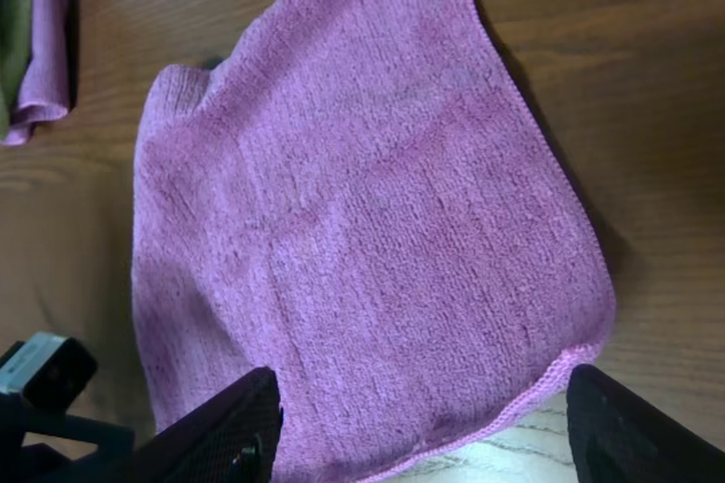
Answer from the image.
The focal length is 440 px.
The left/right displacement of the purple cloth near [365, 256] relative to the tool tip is three centimetres left.
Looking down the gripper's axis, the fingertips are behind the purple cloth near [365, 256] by thirteen centimetres.
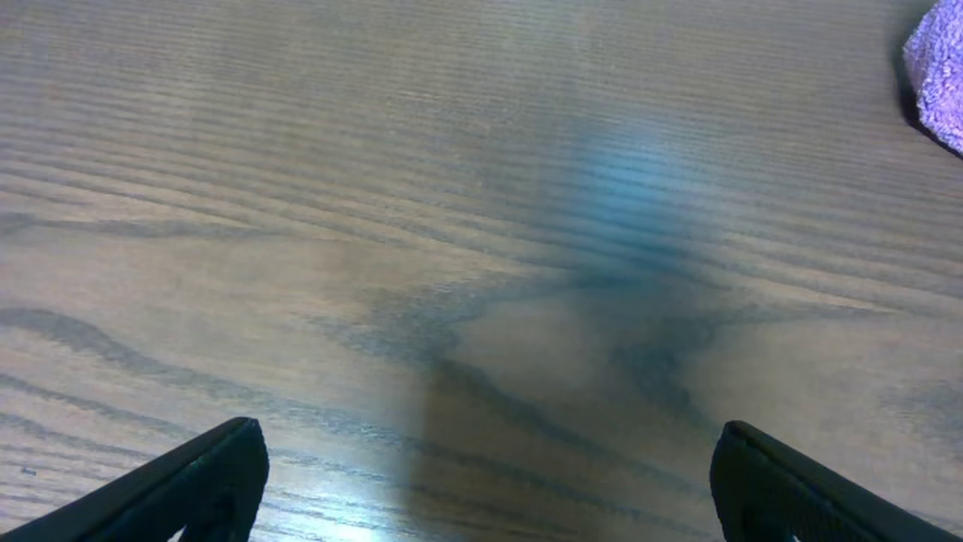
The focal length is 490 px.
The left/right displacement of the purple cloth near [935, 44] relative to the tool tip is twenty-two centimetres right.
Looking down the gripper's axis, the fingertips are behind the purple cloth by nineteen centimetres.
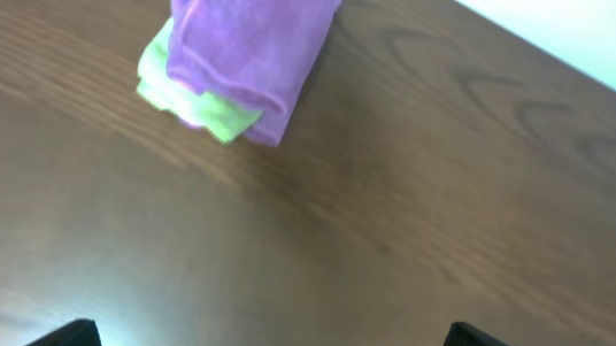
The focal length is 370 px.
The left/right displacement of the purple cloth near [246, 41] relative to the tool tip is two centimetres left.
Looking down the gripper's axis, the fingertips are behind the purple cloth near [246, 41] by twenty-seven centimetres.
